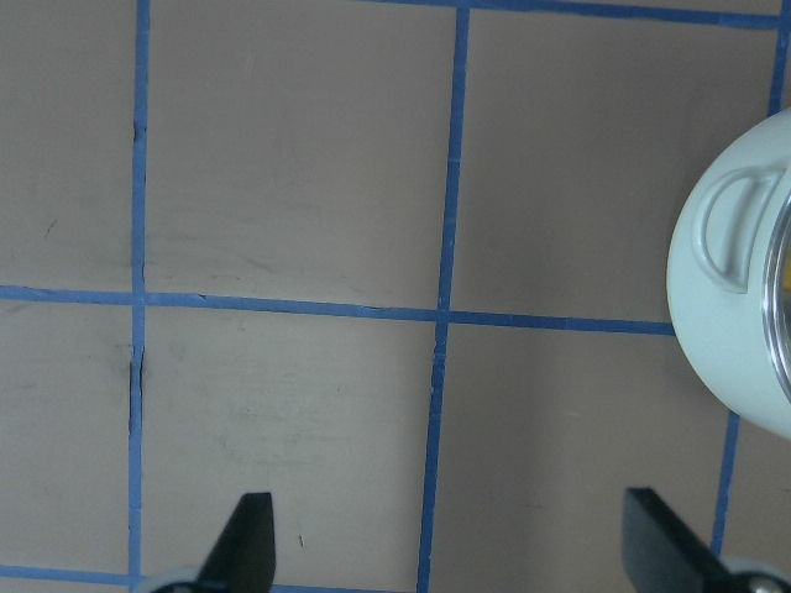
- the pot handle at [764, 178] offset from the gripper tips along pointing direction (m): 0.19
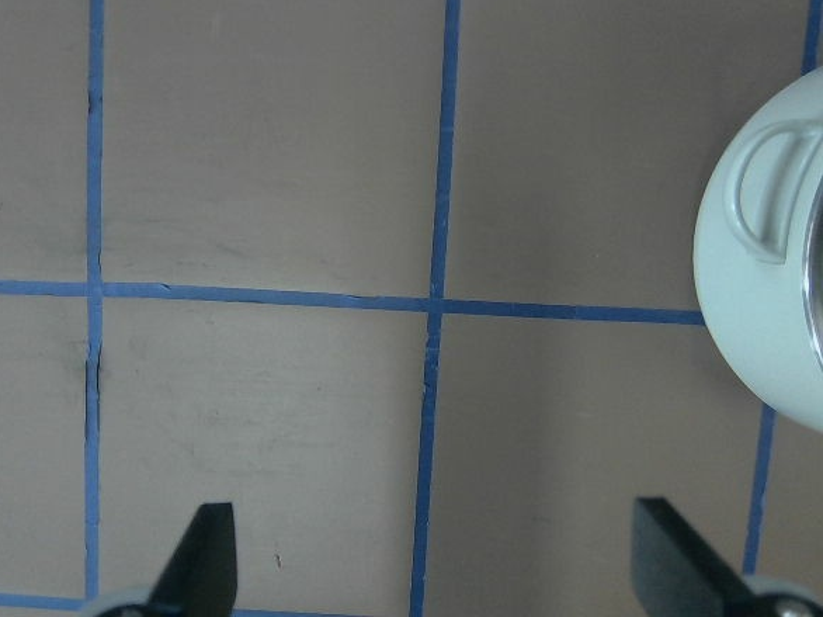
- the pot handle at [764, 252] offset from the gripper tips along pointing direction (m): 0.19
